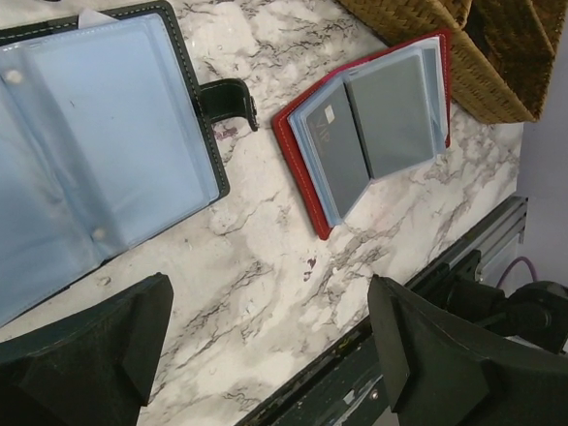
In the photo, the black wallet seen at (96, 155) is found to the left of the gripper.
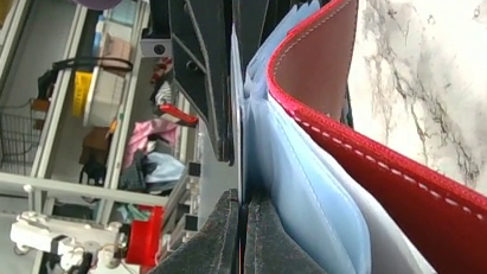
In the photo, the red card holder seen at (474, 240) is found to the right of the gripper.
